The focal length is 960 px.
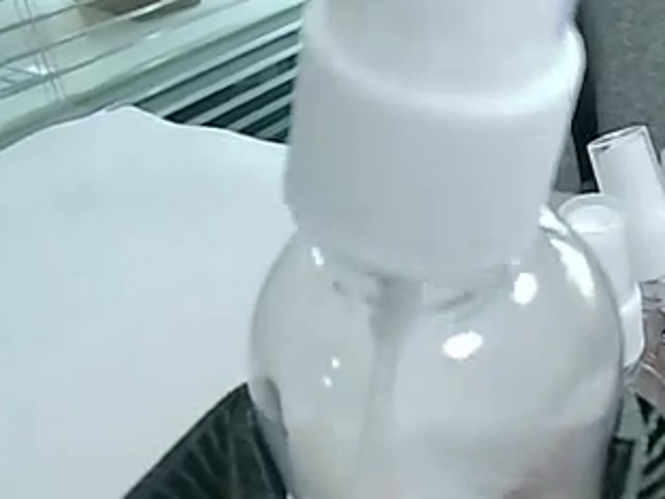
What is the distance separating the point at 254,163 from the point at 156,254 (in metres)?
0.130

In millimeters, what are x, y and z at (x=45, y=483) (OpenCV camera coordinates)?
(-113, 93, 401)

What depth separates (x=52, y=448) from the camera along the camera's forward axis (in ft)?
1.372

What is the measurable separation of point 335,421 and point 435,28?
51 millimetres

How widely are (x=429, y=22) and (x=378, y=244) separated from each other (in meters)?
0.023

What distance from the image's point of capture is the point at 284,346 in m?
0.116

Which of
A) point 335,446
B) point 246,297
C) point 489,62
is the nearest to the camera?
point 489,62

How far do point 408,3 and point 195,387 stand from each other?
1.268 feet

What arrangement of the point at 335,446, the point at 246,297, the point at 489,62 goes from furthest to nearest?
the point at 246,297 → the point at 335,446 → the point at 489,62

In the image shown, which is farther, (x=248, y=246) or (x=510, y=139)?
(x=248, y=246)

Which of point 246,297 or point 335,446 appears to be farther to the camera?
point 246,297

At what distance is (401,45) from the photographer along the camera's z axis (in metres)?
0.083

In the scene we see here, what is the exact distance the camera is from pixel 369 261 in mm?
96

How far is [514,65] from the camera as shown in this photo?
83 mm

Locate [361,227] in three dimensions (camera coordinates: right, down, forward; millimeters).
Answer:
(3, -2, 94)

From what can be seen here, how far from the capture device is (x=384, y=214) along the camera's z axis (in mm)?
92

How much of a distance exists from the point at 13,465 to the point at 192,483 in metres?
0.328

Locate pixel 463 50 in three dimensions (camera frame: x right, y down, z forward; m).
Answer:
(0.011, -0.017, 0.082)

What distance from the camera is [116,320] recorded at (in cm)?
49.8

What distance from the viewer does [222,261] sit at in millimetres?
549

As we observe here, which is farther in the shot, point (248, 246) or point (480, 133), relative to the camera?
point (248, 246)

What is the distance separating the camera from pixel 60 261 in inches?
21.90

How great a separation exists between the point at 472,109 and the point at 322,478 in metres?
0.055
